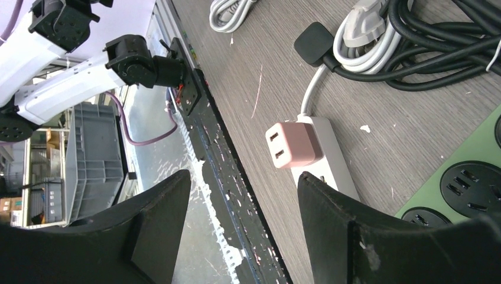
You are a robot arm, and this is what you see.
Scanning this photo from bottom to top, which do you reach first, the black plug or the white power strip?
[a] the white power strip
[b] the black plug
a
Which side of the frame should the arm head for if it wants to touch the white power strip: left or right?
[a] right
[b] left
a
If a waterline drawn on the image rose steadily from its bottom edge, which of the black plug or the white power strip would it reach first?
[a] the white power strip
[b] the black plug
a
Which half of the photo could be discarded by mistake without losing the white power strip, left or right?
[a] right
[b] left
b
